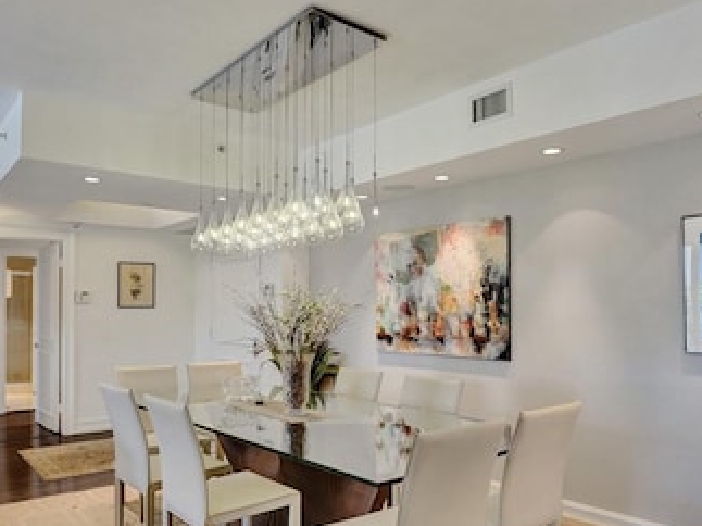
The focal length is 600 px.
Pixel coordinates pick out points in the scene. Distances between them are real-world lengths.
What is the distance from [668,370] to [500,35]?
2015mm

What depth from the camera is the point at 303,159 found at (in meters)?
4.91

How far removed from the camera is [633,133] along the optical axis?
10.7 ft

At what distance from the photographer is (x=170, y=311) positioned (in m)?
7.02

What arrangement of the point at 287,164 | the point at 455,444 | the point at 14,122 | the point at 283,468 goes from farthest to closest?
the point at 287,164 → the point at 14,122 → the point at 283,468 → the point at 455,444

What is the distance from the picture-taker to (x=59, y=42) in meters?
2.99

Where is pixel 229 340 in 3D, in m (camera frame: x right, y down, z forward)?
(-1.33, 0.86, 6.42)

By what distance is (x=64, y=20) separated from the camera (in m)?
2.78

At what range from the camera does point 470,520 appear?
2.13 meters

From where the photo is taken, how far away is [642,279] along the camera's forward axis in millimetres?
3451

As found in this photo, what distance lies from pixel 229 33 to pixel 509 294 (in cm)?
240

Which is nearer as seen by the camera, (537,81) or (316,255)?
(537,81)

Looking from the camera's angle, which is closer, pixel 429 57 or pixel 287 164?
pixel 429 57

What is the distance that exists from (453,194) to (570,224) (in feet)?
3.20

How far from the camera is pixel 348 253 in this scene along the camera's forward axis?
5.30 meters

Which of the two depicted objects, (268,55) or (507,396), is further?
(507,396)

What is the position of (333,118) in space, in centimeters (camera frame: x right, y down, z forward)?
(-12, -98, 421)

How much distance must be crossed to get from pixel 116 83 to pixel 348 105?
1406mm

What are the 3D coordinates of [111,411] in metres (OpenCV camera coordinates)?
(-1.25, 0.79, 3.04)

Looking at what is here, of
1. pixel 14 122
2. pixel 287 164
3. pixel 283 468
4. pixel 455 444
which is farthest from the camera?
pixel 287 164

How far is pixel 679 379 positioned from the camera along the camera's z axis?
3252 mm

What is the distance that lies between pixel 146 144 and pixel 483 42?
2262mm

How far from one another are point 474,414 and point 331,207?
1.94m
